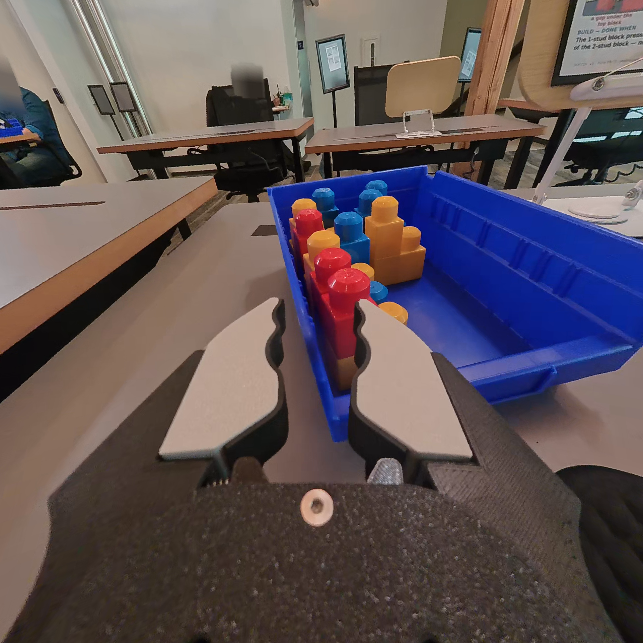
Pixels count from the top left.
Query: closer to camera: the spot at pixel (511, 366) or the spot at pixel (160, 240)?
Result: the spot at pixel (511, 366)
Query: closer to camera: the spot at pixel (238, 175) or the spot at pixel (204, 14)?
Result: the spot at pixel (238, 175)
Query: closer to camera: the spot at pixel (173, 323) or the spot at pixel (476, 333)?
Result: the spot at pixel (476, 333)
